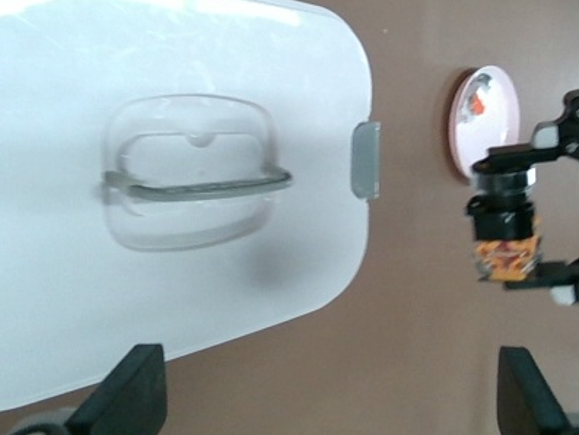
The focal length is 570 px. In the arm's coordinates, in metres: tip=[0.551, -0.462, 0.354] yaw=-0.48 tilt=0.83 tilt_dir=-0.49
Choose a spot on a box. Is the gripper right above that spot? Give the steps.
Box: pixel (26, 288)
Where the gripper would land: (65, 259)
Offset right in the picture ≈ -0.020 m
Offset up in the picture ≈ -0.012 m
Picture right, in the arm's axes = (cos(yaw), sin(yaw)) = (cos(-0.48), sin(-0.48)) = (0.887, -0.462)
Picture up, in the arm's axes = (-sin(yaw), cos(yaw)) = (0.462, 0.887)
Move = offset right * picture right + offset up * picture up = -0.020 * (0.887, -0.462) + (-0.012) * (0.462, 0.887) = (-0.023, -0.001) m
Goal = tip + move = (0.551, -0.462) + (-0.023, -0.001) = (0.528, -0.463) m
Length of the move = sqrt((-0.023)^2 + (-0.001)^2) = 0.023 m
Lined up (within 0.02 m)? 0.023 >= 0.02, so no
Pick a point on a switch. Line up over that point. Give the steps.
Switch: pixel (502, 238)
Where the gripper would land: (65, 259)
Offset right in the picture ≈ 0.168 m
Offset up in the picture ≈ 0.005 m
Picture right, in the arm's axes = (cos(yaw), sin(yaw)) = (cos(-0.48), sin(-0.48)) = (0.887, -0.462)
Picture up, in the arm's axes = (-sin(yaw), cos(yaw)) = (0.462, 0.887)
Move = offset right * picture right + offset up * picture up = 0.168 * (0.887, -0.462) + 0.005 * (0.462, 0.887) = (0.151, -0.073) m
Goal = tip + move = (0.551, -0.462) + (0.151, -0.073) = (0.702, -0.535) m
Length of the move = sqrt(0.151^2 + (-0.073)^2) = 0.168 m
Lined up to begin with (within 0.02 m)? 0.168 >= 0.02, so no
